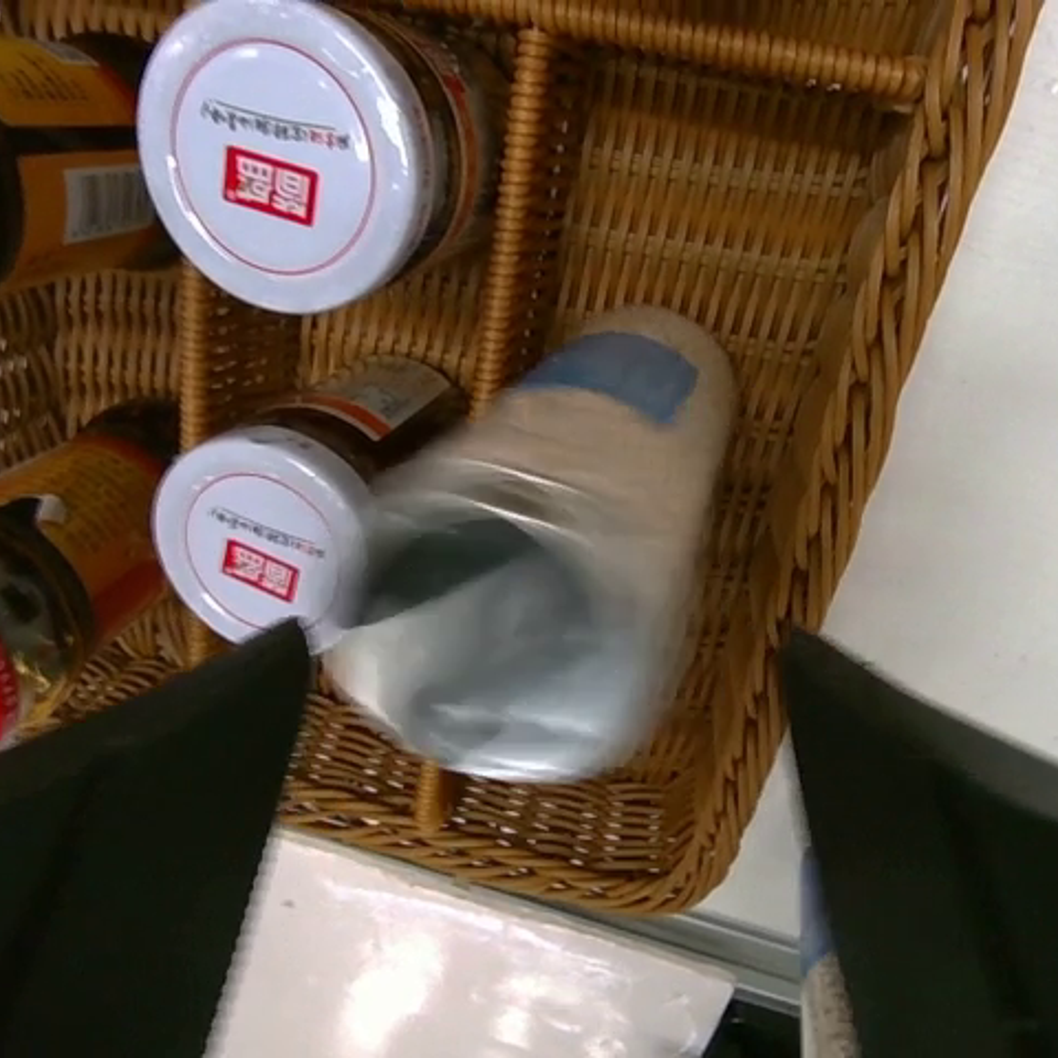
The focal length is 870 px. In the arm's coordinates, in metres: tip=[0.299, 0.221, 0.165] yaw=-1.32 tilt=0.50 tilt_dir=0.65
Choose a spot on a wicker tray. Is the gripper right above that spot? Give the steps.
Wicker tray: pixel (759, 166)
Where the gripper would land: (543, 638)
Offset right in the image: about 0.026 m
Offset up in the image: about 0.074 m
Image right, in the arm's axes = (cos(yaw), sin(yaw)) = (cos(-1.32), sin(-1.32)) = (0.248, -0.969)
Image up, in the arm's axes = (-sin(yaw), cos(yaw)) = (0.969, 0.248)
Move = offset right * image right + offset up * image up = 0.026 * (0.248, -0.969) + 0.074 * (0.969, 0.248) = (0.078, -0.007) m
New position = tip + move = (0.299, 0.221) + (0.078, -0.007) = (0.377, 0.214) m
Distance to move = sqrt(0.078^2 + (-0.007)^2) = 0.078 m
Lined up (within 0.02 m)? 0.078 >= 0.02, so no
